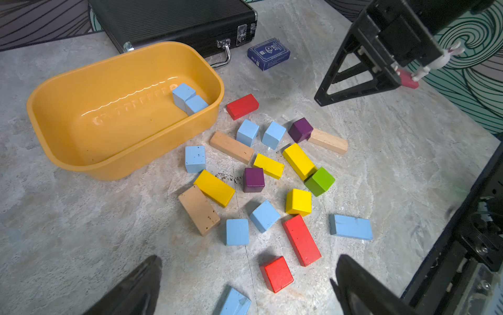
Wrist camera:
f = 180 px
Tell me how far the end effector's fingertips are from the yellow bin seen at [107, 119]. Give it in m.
about 0.337 m

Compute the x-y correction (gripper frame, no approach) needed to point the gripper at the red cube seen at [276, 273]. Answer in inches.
right: 1.4 in / down: 5.0 in

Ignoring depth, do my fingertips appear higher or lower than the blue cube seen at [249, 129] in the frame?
lower

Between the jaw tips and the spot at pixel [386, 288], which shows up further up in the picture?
the jaw tips

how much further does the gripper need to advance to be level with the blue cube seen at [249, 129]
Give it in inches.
about 9.1 in

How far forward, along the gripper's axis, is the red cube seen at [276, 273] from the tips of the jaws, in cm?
about 7.3 cm

